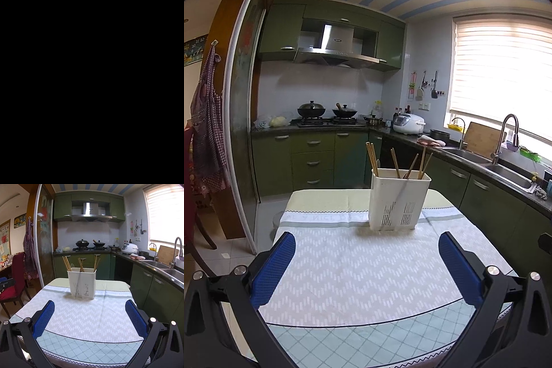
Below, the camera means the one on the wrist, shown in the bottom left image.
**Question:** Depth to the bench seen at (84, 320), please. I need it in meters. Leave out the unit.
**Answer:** 0.334

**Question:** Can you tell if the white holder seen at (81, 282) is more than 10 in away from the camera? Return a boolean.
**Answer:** true

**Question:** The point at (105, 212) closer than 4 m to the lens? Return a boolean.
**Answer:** true

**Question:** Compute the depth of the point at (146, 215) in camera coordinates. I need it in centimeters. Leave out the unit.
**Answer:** 112.8

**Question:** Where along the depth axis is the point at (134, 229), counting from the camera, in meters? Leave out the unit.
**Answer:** 1.630

